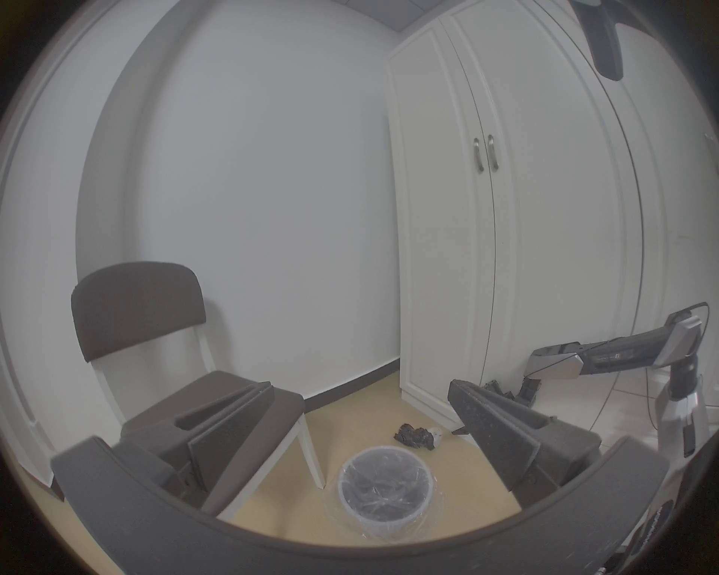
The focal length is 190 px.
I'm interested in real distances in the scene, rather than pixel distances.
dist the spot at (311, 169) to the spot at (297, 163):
6.5 cm
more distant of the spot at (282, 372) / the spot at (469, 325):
the spot at (282, 372)
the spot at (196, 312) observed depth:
48.3 cm
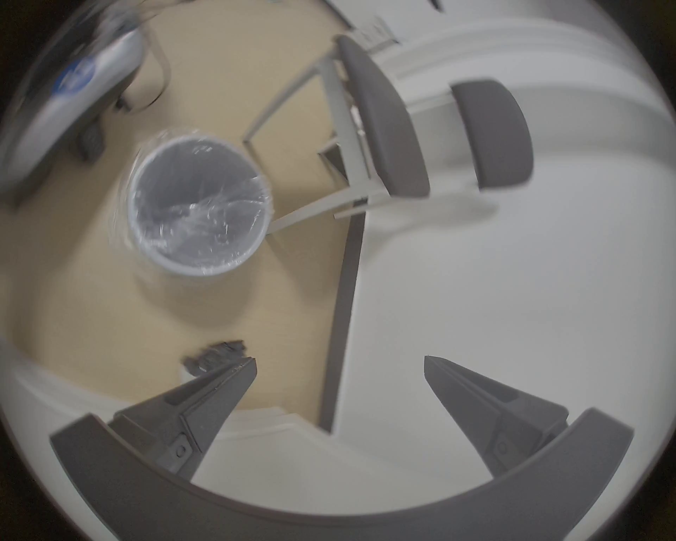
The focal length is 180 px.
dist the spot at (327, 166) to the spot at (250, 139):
39.6 cm
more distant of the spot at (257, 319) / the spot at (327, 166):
the spot at (327, 166)
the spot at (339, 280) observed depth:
81.8 cm
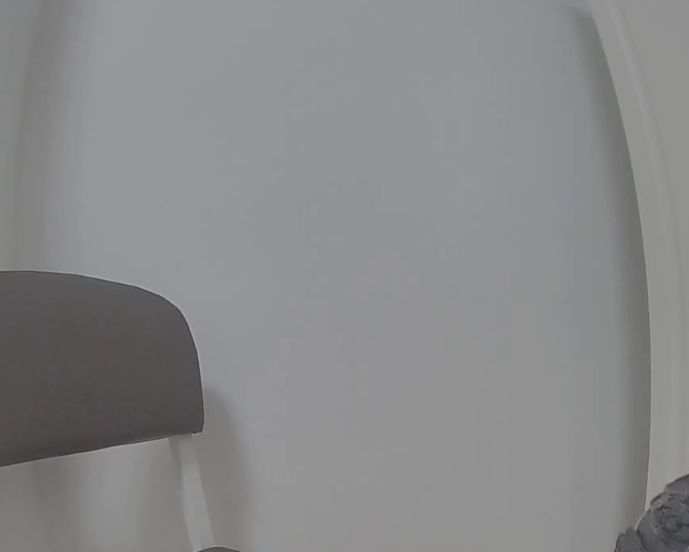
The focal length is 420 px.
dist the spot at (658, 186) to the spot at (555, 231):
25.3 cm
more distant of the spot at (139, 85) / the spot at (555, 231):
the spot at (555, 231)
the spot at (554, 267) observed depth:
84.3 cm
